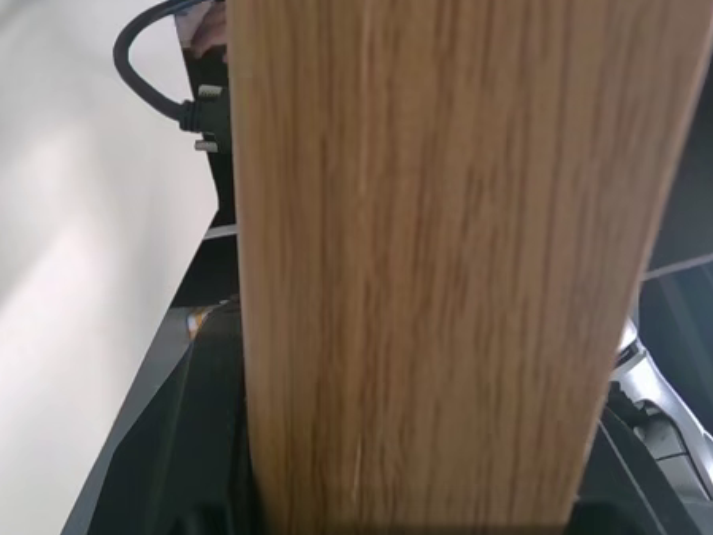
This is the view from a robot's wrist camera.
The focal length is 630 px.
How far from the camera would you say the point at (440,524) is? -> ~57 mm
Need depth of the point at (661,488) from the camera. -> ~64 mm
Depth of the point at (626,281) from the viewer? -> ~52 mm
